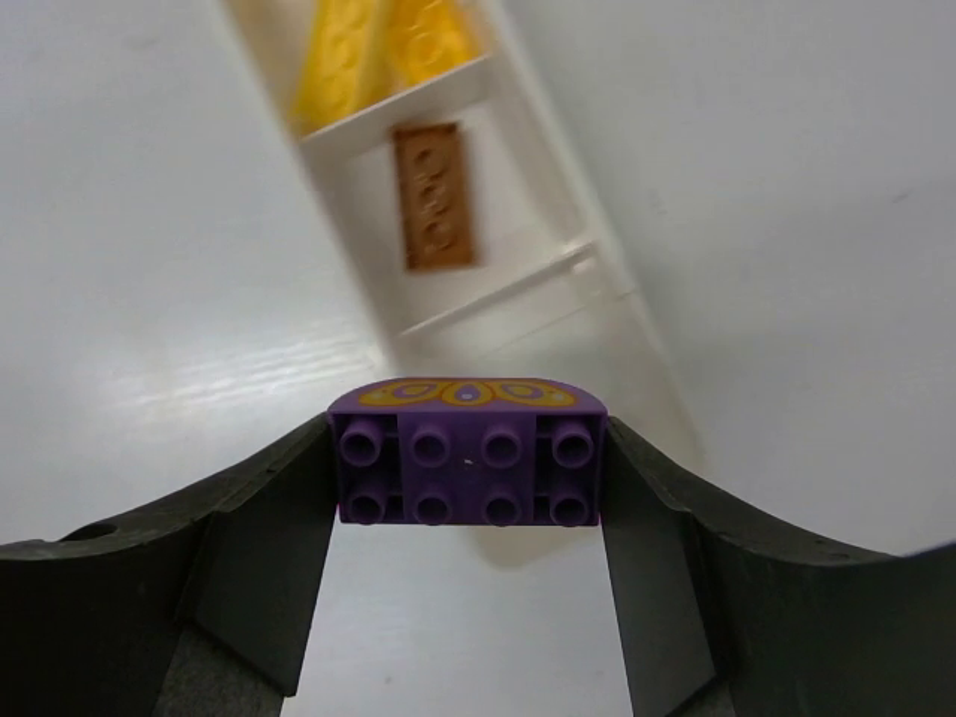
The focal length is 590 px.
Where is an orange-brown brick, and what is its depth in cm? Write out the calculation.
Location: (429, 153)
Endpoints: (426, 126), (441, 267)
Apparent size = sqrt((441 - 426)**2 + (267 - 126)**2) = 142 px
Real size ~ 6.1 cm
Distance = focal length * real size / apparent size = 590 * 6.1 / 142 = 25.3 cm
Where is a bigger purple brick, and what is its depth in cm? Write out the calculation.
Location: (433, 451)
Endpoints: (467, 523), (468, 380)
Apparent size = sqrt((468 - 467)**2 + (523 - 380)**2) = 143 px
Real size ~ 3.3 cm
Distance = focal length * real size / apparent size = 590 * 3.3 / 143 = 13.6 cm
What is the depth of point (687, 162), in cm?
27.7
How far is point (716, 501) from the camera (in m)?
0.090
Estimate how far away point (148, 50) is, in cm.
26.5
